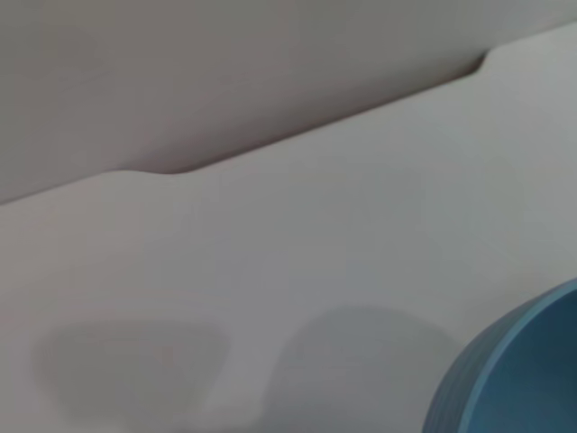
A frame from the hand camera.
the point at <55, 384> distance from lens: 29.6 cm
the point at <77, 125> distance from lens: 33.7 cm
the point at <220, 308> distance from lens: 33.5 cm
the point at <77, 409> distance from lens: 29.1 cm
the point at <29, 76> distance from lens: 29.0 cm
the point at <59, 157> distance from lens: 35.2 cm
